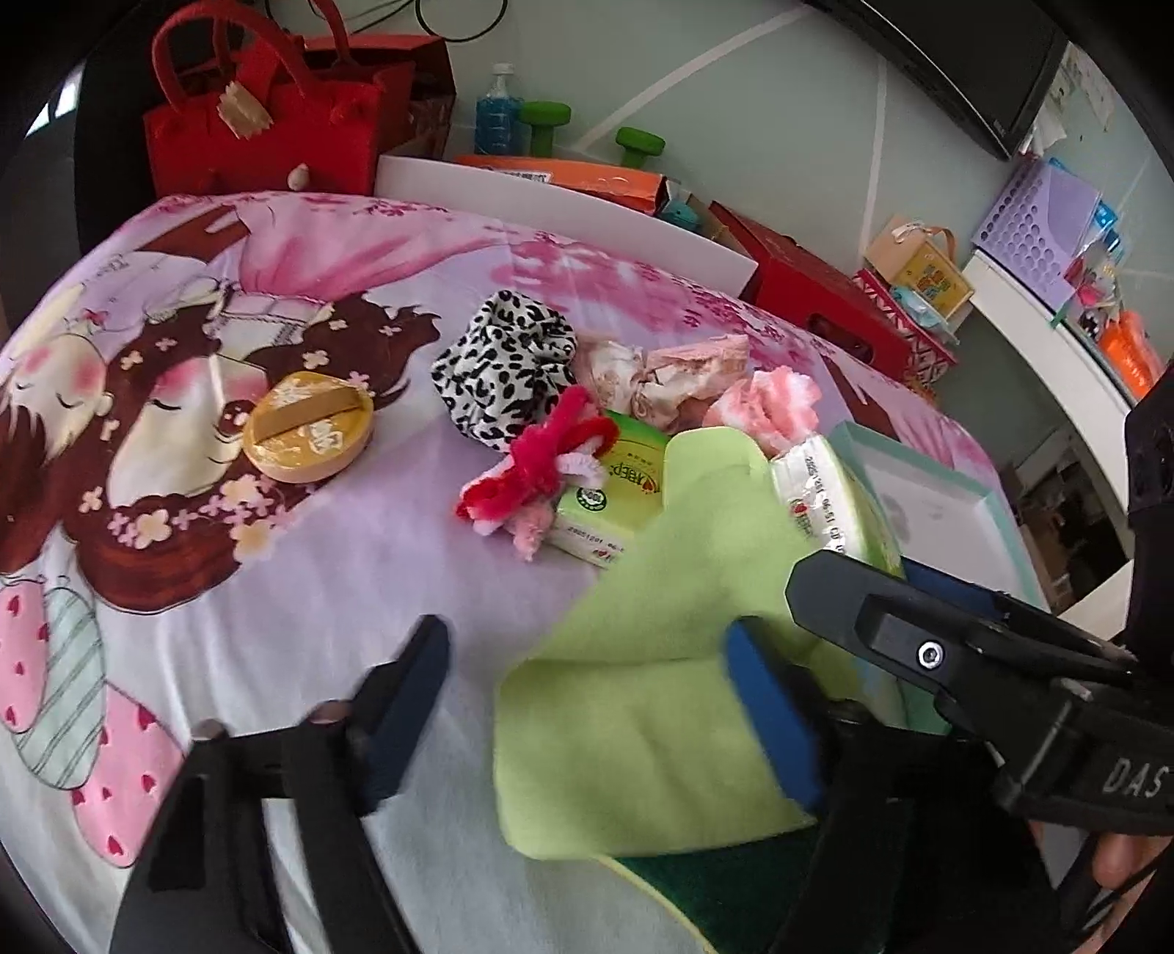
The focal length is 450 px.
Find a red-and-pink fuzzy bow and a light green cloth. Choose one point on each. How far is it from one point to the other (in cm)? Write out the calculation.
Red-and-pink fuzzy bow: pixel (536, 470), depth ≈ 14.2 cm
Light green cloth: pixel (661, 661), depth ≈ 12.3 cm
Difference across the image ≈ 6.7 cm
Depth difference = 14.2 − 12.3 = 1.9 cm
Total distance = √(difference across the image² + depth difference²) = √(6.7² + 1.9²) = 7.0 cm
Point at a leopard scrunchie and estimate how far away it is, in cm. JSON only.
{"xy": [507, 359], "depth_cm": 14.3}
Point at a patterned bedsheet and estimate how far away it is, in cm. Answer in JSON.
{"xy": [309, 588], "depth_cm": 12.1}
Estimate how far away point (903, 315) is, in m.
0.59
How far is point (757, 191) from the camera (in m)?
0.59
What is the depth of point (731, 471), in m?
0.13
